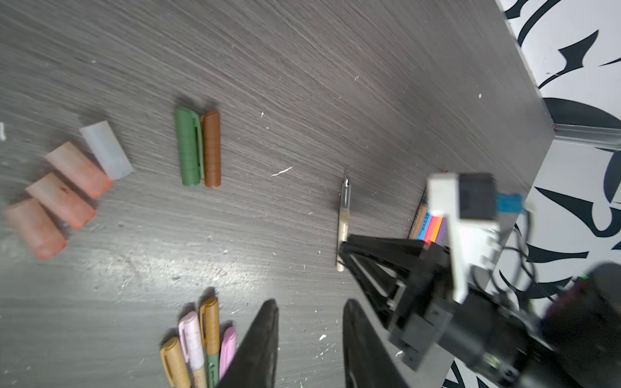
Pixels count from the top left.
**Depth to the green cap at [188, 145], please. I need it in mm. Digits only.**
187

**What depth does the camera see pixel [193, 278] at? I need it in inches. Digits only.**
9.3

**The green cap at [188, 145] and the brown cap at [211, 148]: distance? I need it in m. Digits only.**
0.017

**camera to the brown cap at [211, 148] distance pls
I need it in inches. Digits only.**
7.8

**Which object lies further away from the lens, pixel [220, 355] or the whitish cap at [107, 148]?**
pixel [220, 355]

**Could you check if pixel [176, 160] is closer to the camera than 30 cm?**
yes

